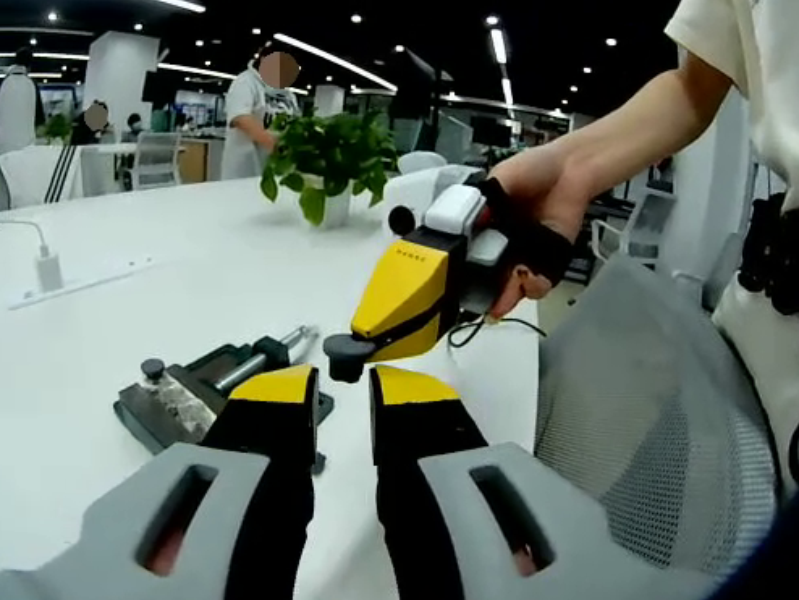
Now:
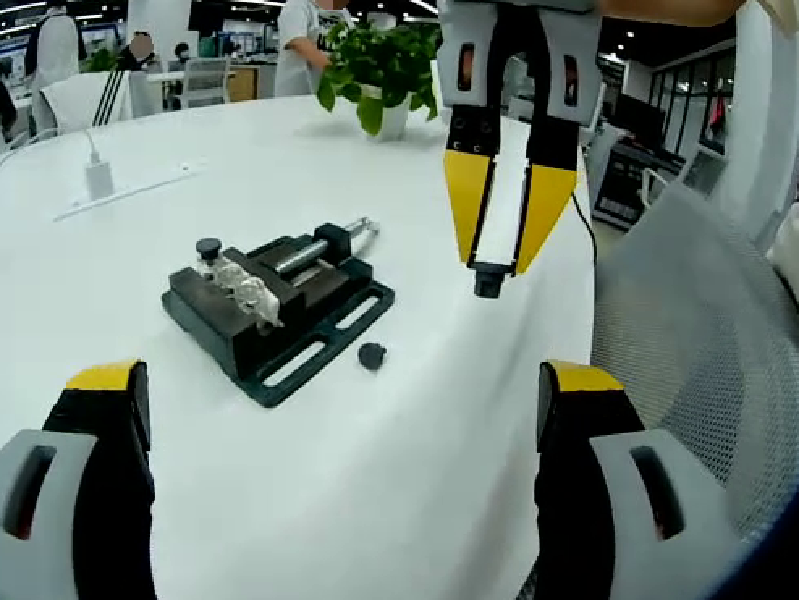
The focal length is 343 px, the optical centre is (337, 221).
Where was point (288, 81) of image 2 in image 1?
[235, 161]
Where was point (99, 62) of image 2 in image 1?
[55, 127]
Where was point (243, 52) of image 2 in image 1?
[194, 124]
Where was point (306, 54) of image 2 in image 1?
[253, 133]
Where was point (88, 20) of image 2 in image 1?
[48, 78]
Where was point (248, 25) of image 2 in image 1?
[200, 96]
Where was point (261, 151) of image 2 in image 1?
[205, 244]
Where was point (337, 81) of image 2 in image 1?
[280, 172]
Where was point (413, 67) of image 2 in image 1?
[354, 155]
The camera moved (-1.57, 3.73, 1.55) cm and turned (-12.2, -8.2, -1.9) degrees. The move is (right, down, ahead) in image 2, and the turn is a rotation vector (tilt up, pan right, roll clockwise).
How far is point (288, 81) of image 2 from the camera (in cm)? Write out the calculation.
In image 1: (235, 161)
Lens distortion: too large to triangulate
Depth ≈ 169.6 cm
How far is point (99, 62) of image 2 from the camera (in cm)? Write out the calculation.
In image 1: (55, 127)
Lens distortion: too large to triangulate
Depth ≈ 234.9 cm
